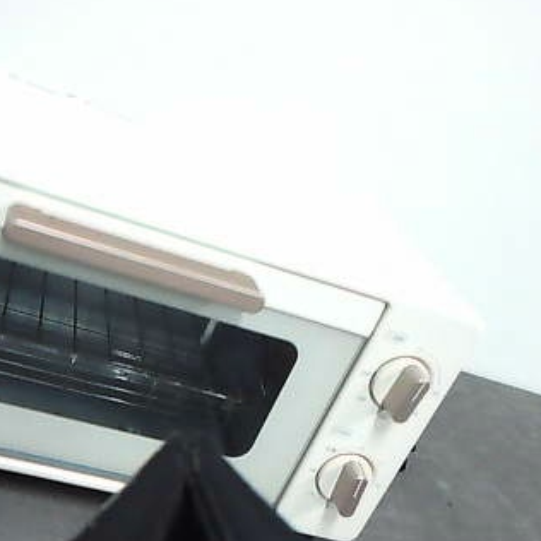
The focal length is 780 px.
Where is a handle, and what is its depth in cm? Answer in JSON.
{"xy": [29, 226], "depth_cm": 36.8}
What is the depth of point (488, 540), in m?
0.641
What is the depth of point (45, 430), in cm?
45.8
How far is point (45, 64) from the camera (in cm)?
75.1
